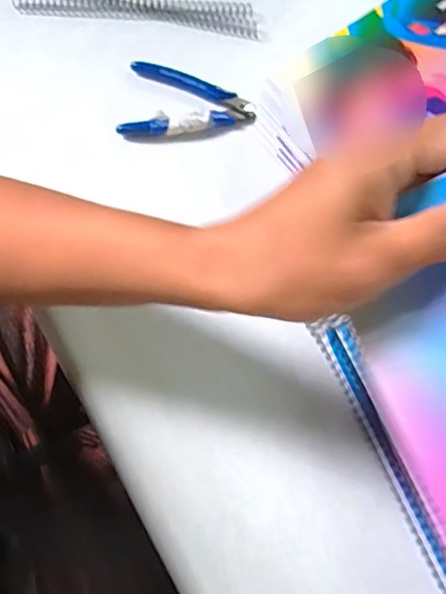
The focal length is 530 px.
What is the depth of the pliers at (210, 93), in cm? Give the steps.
Edges: (116, 132), (255, 115)
Real span across the view ≈ 11.6 cm
Span in pixels = √((255 − 116)² + (132 − 115)²) = 140 px
Distance from the camera = focal length × real span / span in pixels = 530 × 11.6 / 140 = 43.9 cm
